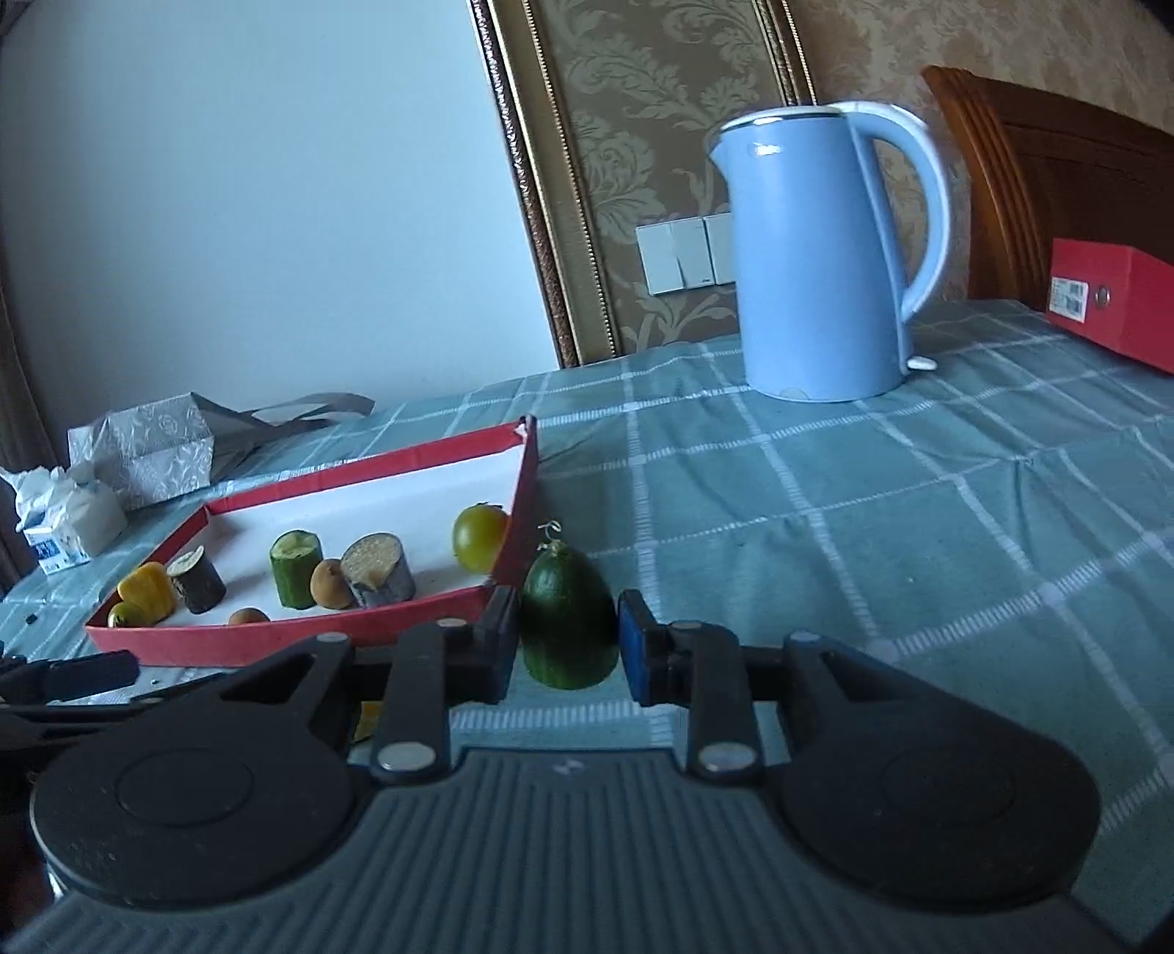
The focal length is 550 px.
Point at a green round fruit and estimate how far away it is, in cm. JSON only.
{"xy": [478, 531], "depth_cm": 27.2}
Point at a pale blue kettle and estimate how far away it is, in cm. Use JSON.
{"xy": [825, 299], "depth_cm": 36.7}
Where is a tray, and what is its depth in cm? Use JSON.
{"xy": [413, 492], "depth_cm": 39.7}
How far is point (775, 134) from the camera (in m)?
0.331
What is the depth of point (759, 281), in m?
0.404
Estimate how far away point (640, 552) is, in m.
0.280
